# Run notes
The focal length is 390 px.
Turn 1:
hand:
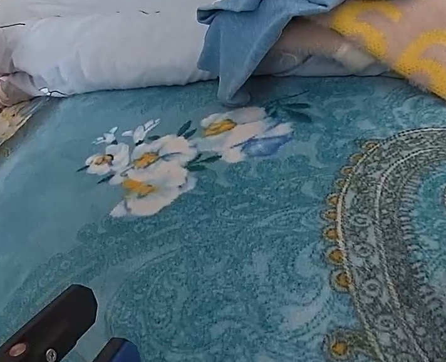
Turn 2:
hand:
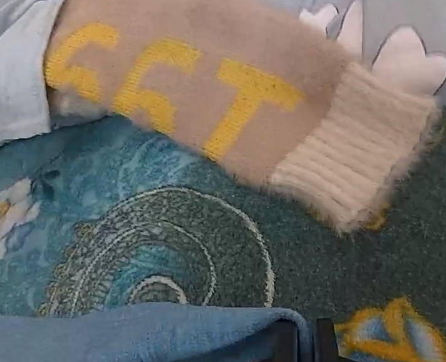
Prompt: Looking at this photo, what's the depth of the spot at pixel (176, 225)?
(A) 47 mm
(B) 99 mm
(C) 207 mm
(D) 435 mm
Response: (C)

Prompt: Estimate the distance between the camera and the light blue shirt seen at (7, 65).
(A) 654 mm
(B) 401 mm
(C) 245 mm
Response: (C)

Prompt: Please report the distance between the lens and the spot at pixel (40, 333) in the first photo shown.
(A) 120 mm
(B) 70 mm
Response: (A)

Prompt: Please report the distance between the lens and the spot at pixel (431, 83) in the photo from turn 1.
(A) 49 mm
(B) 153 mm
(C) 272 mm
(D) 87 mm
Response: (C)

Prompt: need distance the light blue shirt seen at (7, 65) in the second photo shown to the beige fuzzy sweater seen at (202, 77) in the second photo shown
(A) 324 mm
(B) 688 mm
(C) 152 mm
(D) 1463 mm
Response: (C)

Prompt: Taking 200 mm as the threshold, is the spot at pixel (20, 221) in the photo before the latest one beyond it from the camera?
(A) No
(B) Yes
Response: (B)

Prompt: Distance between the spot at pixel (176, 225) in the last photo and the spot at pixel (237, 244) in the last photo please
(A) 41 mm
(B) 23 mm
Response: (A)

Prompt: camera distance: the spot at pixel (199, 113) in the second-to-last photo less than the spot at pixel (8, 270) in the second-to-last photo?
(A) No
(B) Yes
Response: (A)

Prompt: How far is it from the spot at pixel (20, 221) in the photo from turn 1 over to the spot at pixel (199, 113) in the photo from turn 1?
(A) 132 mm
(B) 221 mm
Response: (B)

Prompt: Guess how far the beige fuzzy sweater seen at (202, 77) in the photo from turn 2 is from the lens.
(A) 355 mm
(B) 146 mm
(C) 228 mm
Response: (C)

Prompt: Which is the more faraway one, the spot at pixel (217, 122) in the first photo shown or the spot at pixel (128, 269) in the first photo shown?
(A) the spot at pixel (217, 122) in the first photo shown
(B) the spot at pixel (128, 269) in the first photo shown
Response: (A)

